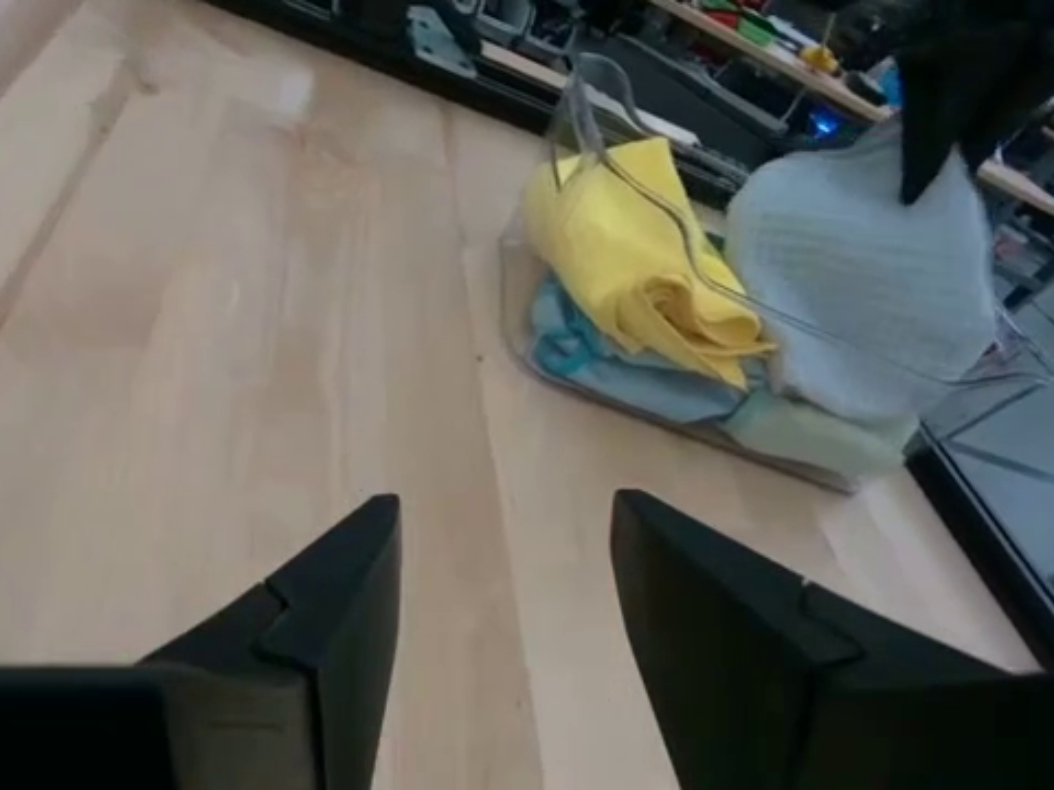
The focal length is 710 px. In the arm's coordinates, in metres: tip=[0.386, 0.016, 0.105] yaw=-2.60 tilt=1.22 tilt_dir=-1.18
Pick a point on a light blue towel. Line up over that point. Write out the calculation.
Light blue towel: at (576, 347)
Going straight down, the gripper lands at: (305, 785)
Offset right in the image ≈ 0.097 m
Offset up in the image ≈ 0.198 m
Image right, in the arm's axes = (cos(yaw), sin(yaw)) = (cos(-2.60), sin(-2.60)) = (-0.857, -0.516)
Image up, in the arm's axes = (-sin(yaw), cos(yaw)) = (0.516, -0.857)
Move = offset right × image right + offset up × image up = 0.097 × (-0.857, -0.516) + 0.198 × (0.516, -0.857) = (0.019, -0.220) m
Target = tip + move = (0.386, 0.016) + (0.019, -0.220) = (0.405, -0.204) m
Length of the move = √(0.019² + (-0.220)²) = 0.221 m
Lined up already (within 0.02 m)? 0.221 ≥ 0.02, so no
